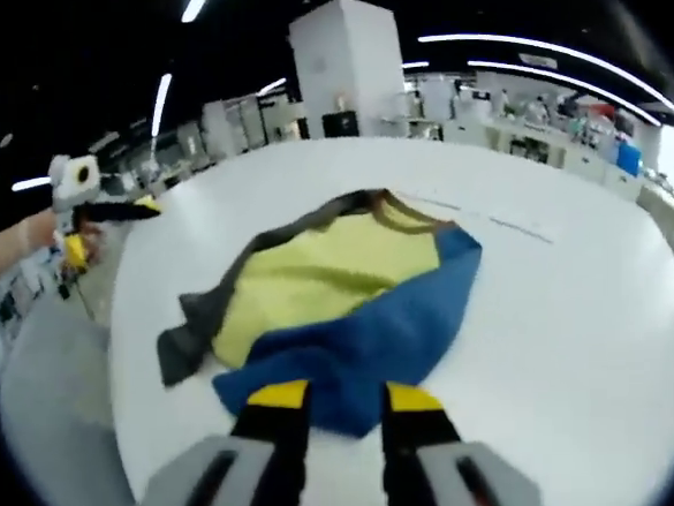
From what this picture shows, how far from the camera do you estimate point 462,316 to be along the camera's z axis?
0.18 metres

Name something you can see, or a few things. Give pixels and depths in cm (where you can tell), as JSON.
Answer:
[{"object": "garment", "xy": [337, 309], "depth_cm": 20.2}, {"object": "white table", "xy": [573, 309]}]

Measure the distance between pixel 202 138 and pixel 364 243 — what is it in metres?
6.03

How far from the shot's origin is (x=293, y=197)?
0.53 meters

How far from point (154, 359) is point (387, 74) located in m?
3.40

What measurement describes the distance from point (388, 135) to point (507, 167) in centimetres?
252.5

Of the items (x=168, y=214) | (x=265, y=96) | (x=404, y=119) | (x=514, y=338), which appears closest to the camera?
(x=514, y=338)

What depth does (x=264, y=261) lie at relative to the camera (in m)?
0.24

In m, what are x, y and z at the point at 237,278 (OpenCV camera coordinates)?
(-0.101, 0.025, 0.233)

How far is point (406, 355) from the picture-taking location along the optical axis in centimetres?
15.7

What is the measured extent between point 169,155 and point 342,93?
4.27 metres

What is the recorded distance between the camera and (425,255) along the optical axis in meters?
0.27

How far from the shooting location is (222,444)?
0.05 m

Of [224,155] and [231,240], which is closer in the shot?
[231,240]

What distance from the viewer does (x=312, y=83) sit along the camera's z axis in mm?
2578

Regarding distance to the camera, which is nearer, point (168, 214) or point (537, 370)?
point (537, 370)

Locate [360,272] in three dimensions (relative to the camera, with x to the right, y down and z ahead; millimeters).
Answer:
(21, 18, 223)

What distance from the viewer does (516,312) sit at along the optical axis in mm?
181
